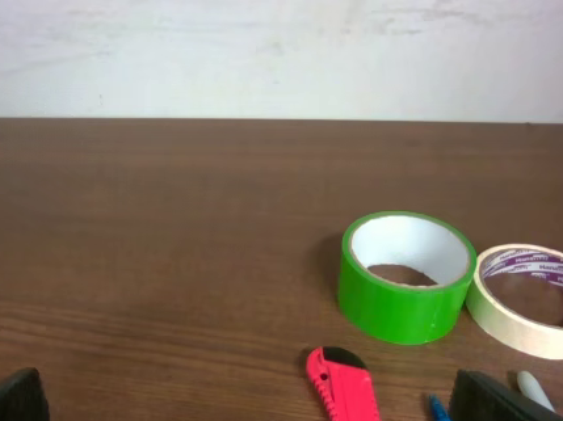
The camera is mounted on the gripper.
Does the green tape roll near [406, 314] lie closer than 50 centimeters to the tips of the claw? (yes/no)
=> yes
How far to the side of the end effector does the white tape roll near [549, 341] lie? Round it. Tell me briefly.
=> Best guess: 19 centimeters to the right.
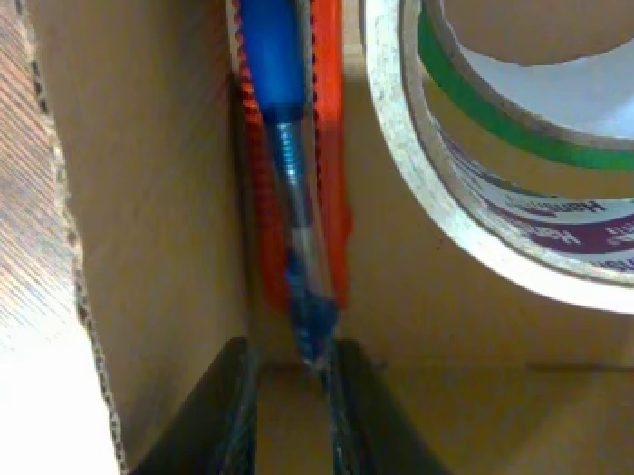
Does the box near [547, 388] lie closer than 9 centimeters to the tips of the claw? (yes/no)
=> no
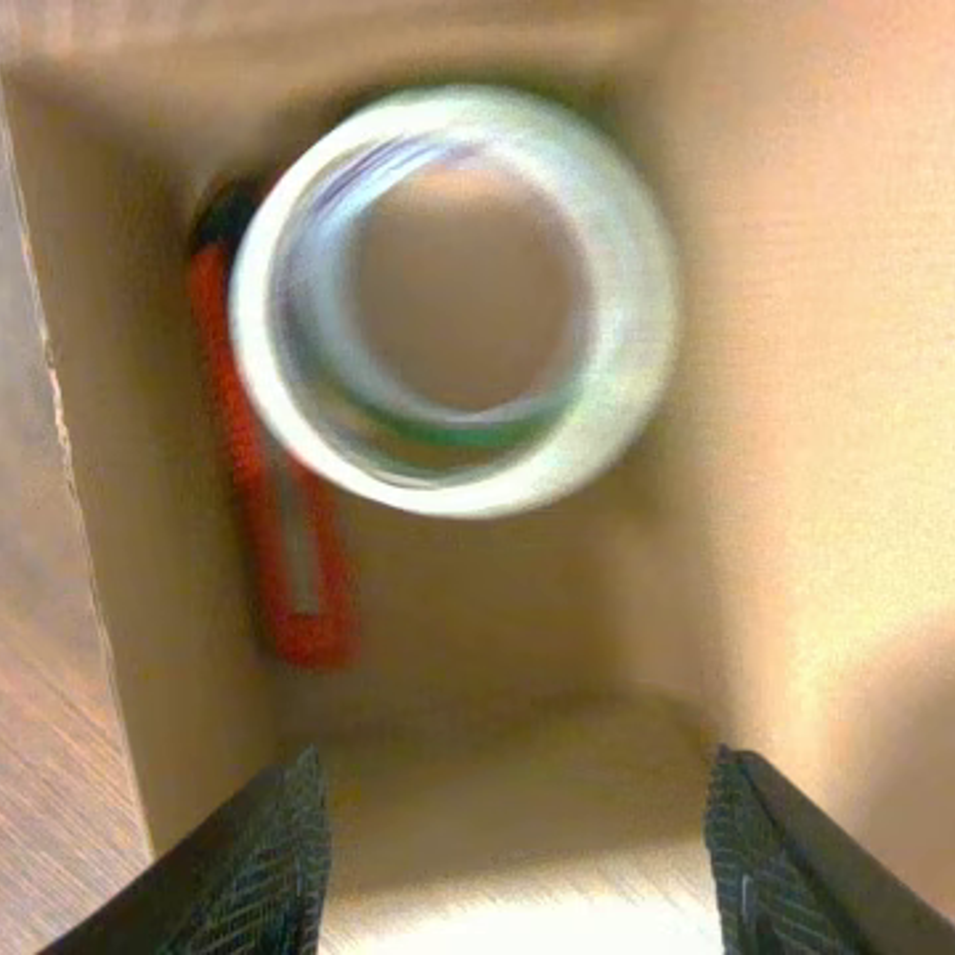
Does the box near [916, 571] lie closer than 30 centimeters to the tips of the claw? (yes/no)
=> yes
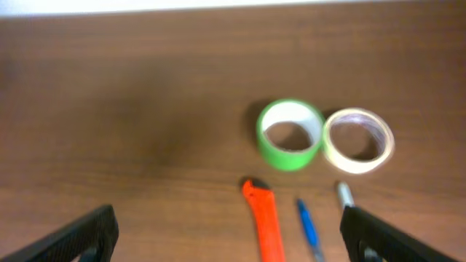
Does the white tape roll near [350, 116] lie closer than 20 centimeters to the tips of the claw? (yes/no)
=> no
